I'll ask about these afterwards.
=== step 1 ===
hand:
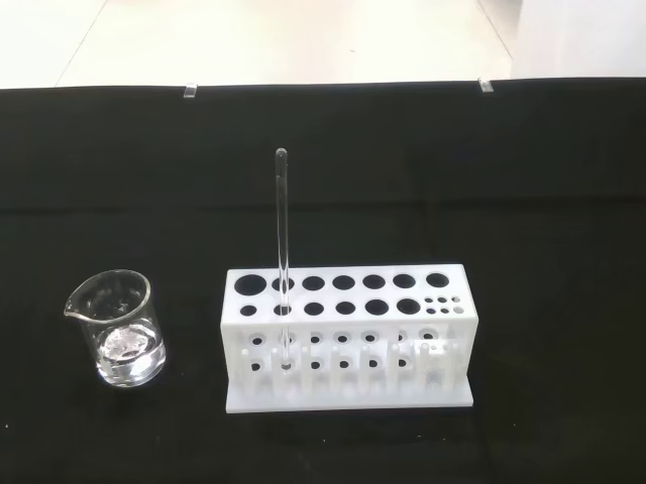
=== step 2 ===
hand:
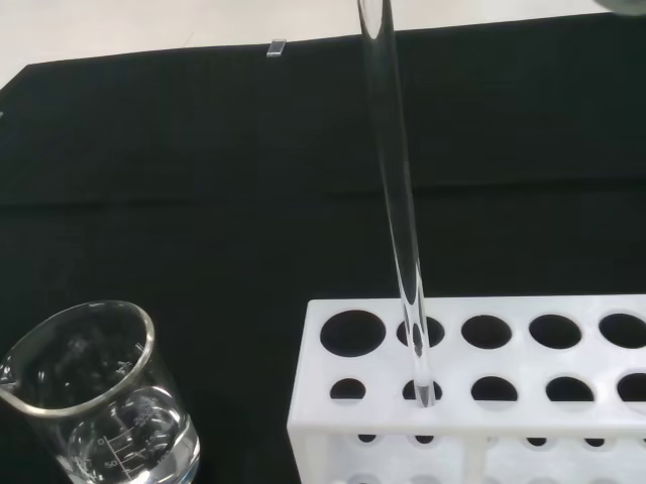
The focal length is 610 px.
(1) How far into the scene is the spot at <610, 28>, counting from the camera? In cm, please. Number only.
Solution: 69.3
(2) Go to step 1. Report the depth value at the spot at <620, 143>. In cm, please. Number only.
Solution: 91.8
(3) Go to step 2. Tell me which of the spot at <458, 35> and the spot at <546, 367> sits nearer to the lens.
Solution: spot at <546, 367>
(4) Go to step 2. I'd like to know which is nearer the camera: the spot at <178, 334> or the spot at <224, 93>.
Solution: spot at <178, 334>
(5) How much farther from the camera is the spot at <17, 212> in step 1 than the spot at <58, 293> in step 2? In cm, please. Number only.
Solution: 33.6
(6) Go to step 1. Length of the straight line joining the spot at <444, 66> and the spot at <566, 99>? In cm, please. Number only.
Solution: 164.0
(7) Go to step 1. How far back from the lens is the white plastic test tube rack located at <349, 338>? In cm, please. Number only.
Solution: 56.6
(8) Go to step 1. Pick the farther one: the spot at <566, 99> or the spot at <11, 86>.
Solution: spot at <11, 86>
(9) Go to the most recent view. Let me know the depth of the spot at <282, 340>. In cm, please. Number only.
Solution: 39.8
